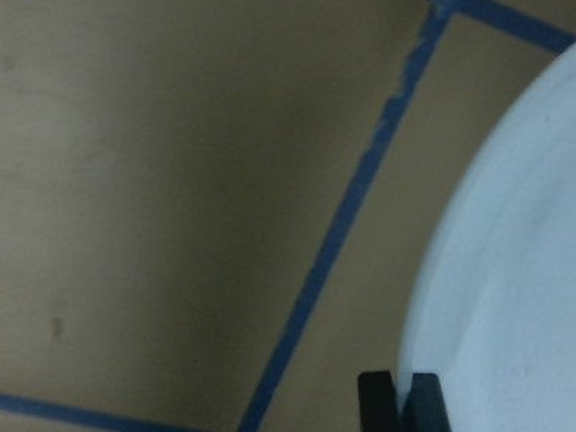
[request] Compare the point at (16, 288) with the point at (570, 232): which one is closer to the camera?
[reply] the point at (570, 232)
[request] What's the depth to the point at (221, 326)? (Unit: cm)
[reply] 33.3 cm
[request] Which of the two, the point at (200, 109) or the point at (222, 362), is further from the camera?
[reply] the point at (222, 362)
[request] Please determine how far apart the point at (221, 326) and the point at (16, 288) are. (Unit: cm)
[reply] 9.2 cm
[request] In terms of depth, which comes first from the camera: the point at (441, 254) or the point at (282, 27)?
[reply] the point at (441, 254)
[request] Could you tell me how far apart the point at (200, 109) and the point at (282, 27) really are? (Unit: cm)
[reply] 4.9 cm
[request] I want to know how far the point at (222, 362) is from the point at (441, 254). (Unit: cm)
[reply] 18.3 cm
